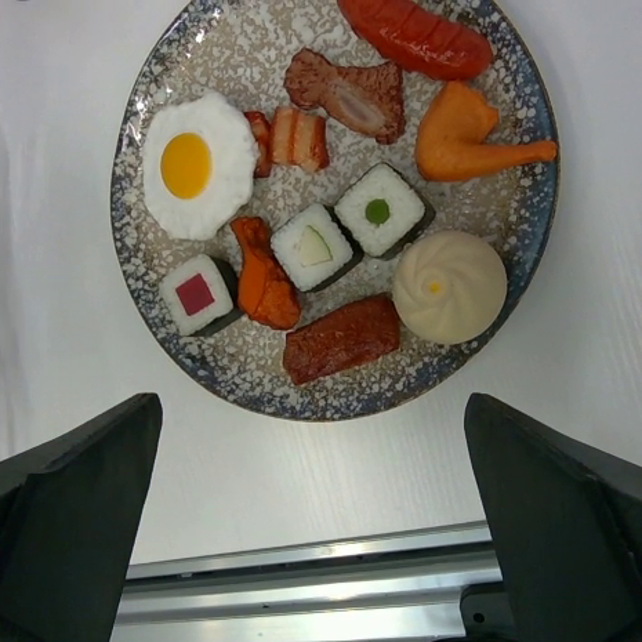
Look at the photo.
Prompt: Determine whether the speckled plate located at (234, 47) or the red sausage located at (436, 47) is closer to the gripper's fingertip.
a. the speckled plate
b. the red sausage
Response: b.

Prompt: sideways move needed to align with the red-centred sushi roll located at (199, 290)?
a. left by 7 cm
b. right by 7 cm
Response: a.

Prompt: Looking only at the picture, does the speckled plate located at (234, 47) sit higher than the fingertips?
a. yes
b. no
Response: a.

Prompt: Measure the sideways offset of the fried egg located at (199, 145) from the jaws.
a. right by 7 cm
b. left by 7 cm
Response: b.

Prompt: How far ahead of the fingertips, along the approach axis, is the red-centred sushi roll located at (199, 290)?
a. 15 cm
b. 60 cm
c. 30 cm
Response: a.

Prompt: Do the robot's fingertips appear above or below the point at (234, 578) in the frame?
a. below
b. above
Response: b.

